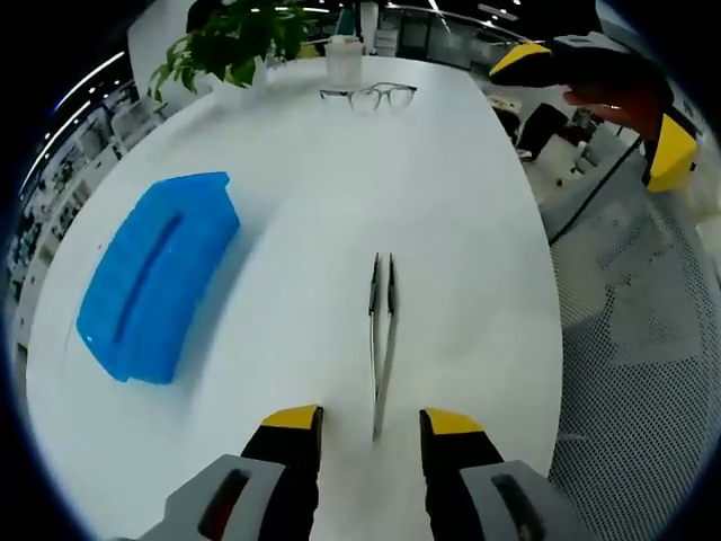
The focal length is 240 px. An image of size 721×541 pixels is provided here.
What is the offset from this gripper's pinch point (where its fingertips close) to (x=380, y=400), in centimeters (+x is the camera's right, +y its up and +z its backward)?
(0.0, -0.4, -1.3)

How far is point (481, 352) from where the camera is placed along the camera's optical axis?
0.474ft

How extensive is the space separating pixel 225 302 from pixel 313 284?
0.069 m

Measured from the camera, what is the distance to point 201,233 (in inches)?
5.37

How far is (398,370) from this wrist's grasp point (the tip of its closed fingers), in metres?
0.027

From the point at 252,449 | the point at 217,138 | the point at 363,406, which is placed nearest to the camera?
the point at 252,449

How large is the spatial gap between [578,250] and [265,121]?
487 millimetres

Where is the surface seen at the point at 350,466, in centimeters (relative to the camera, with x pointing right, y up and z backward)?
(-1.4, -9.9, -11.0)

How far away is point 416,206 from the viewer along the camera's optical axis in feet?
0.658

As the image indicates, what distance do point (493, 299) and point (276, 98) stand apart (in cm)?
57.0

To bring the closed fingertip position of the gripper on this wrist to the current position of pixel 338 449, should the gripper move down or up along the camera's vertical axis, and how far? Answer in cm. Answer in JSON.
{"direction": "down", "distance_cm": 3.1}

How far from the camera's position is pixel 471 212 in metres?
0.204

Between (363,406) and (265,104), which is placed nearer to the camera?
(363,406)

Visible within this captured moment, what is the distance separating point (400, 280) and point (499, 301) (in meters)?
0.078

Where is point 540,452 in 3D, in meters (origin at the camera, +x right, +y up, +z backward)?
(0.118, -0.114, -0.110)

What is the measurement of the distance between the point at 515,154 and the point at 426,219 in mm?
252

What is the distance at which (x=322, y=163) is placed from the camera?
22.7cm

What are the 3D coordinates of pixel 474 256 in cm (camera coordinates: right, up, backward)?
(8.1, 2.9, -18.0)

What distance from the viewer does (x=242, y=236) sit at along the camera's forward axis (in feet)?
0.583

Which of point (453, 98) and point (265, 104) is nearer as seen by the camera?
point (265, 104)

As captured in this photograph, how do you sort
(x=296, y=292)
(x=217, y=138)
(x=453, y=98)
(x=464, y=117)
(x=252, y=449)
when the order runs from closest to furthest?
1. (x=252, y=449)
2. (x=296, y=292)
3. (x=217, y=138)
4. (x=464, y=117)
5. (x=453, y=98)

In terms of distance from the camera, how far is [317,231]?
182mm

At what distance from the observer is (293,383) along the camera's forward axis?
13.0cm

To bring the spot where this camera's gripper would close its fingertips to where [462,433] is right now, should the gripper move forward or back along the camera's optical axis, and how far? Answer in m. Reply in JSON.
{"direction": "back", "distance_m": 0.037}

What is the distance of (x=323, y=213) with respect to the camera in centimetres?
19.1

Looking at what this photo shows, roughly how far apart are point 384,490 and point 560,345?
16.8cm
